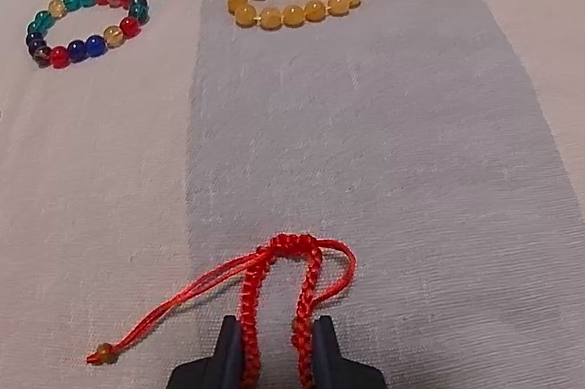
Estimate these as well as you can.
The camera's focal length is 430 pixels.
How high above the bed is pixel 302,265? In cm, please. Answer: It's 0.0cm up.
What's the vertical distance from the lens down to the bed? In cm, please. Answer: It's 12.6cm up.
